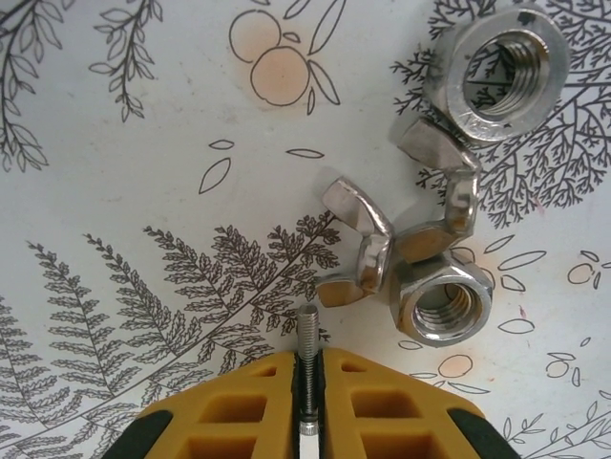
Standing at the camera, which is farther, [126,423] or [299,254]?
[126,423]

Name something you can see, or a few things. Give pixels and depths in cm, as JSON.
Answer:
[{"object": "fern-printed cloth", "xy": [144, 143], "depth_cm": 7.0}, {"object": "slim silver machine screw", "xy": [307, 330], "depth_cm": 8.7}]

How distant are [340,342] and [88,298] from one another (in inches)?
2.34

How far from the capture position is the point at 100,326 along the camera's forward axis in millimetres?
88

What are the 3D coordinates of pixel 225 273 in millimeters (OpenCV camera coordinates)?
(-17, 10, 82)

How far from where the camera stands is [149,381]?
0.10 metres

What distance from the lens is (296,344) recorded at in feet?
0.30

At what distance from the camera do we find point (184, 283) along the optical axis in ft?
0.27

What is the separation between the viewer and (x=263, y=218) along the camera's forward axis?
0.08 m

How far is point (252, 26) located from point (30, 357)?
0.306 feet

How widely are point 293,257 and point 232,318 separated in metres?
0.02

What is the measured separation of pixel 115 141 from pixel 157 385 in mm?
63

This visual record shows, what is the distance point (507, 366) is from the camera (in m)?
0.10

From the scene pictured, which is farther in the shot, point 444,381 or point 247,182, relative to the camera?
point 444,381

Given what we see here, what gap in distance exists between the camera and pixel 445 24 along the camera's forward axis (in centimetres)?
6.2

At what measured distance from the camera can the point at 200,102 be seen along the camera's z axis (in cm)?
6.7

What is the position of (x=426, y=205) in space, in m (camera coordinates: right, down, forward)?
(0.025, -0.005, 0.075)
